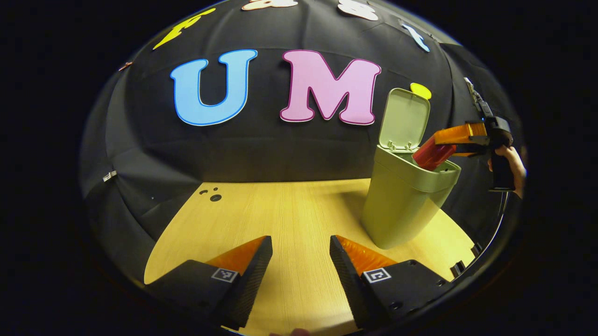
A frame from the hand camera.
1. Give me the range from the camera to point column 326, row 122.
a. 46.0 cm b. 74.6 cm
a. 46.0 cm
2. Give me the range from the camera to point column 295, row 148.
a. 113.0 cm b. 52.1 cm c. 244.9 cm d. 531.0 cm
b. 52.1 cm
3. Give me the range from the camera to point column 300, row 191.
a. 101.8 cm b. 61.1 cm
b. 61.1 cm
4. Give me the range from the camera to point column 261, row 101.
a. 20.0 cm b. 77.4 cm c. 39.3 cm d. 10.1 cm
c. 39.3 cm
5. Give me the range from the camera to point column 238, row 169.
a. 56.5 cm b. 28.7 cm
a. 56.5 cm
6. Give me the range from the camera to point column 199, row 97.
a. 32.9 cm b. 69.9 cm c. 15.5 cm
a. 32.9 cm
